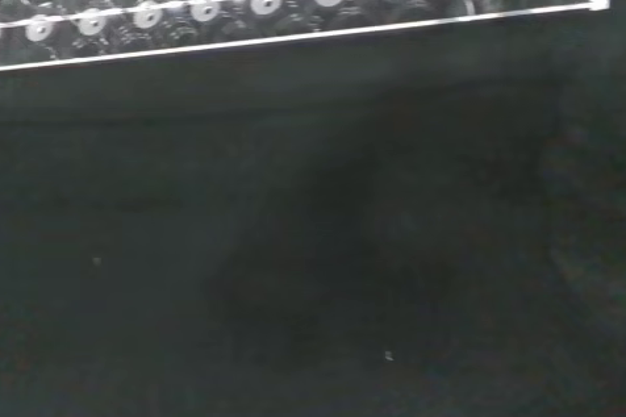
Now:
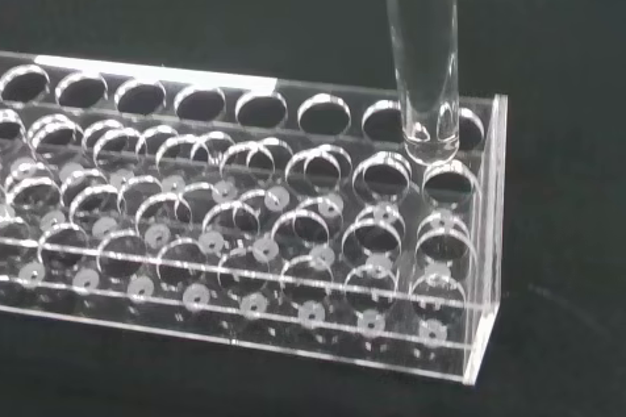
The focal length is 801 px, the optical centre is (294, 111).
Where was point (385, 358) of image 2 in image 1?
[494, 6]
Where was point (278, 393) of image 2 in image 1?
[377, 73]
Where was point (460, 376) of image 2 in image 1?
[587, 2]
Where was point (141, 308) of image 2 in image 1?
[211, 26]
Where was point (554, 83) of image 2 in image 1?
out of view
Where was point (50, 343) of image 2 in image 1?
[128, 83]
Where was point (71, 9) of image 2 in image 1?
out of view
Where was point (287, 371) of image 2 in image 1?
[382, 49]
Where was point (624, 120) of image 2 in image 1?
out of view
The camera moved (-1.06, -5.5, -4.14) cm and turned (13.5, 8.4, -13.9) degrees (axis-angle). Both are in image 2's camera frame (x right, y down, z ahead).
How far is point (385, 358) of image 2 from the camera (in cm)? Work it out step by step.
Match in image 1: (494, 6)
Lens distortion: small
With the camera's turn undone = (494, 6) rotated by (-13.5, -8.4, 13.9) degrees = (370, 230)
Parallax in y = 230 - 358 = -128 px
Pixels from centre = 230 - 111 = 119 px
Depth = (focal length * move down - pixels from centre * move ahead) / parallax = (801 * (-5.5) - 119 * (-4.14)) / (-128) = (-4405.5 - (-492.66)) / (-128) = -3912.84 / (-128) = 30.6 cm
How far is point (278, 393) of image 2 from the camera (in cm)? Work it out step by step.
Match in image 1: (377, 73)
Lens distortion: small
With the camera's turn undone = (377, 73) rotated by (-13.5, -8.4, 13.9) degrees = (244, 269)
Parallax in y = 269 - 393 = -124 px
Pixels from centre = 269 - 111 = 158 px
Depth = (focal length * move down - pixels from centre * move ahead) / parallax = (801 * (-5.5) - 158 * (-4.14)) / (-124) = (-4405.5 - (-654.12)) / (-124) = -3751.38 / (-124) = 30.3 cm
